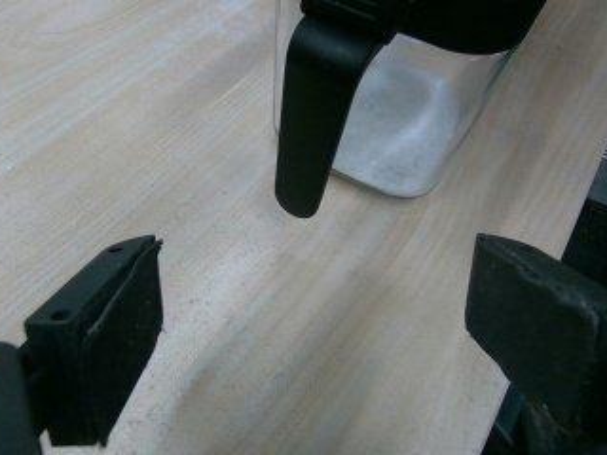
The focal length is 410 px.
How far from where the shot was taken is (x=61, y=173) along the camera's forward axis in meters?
0.16

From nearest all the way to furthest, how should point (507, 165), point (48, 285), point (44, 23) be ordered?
point (48, 285) < point (507, 165) < point (44, 23)

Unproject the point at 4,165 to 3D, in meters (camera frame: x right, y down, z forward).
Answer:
(-0.120, -0.025, 0.158)

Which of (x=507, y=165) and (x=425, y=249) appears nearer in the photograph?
(x=425, y=249)

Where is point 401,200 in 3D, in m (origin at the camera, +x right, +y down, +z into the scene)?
(0.038, -0.011, 0.165)

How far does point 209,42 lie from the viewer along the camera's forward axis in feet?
0.68

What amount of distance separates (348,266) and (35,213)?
4.64 inches

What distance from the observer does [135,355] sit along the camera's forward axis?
7.9 cm

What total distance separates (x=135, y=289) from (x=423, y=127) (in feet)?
0.34

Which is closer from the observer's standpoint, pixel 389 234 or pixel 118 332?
pixel 118 332

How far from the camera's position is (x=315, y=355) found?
5.14 inches

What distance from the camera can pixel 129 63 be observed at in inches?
7.71

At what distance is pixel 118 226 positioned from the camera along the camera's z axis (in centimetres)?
14.8

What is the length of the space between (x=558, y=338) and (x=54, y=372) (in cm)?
8.2

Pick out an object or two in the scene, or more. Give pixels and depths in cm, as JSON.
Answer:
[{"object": "jar", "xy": [412, 133], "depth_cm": 13.9}, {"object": "lid", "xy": [317, 105], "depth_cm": 10.3}]

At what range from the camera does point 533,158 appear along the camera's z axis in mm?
182

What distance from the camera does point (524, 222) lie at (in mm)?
164

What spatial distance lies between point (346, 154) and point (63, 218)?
0.11 metres
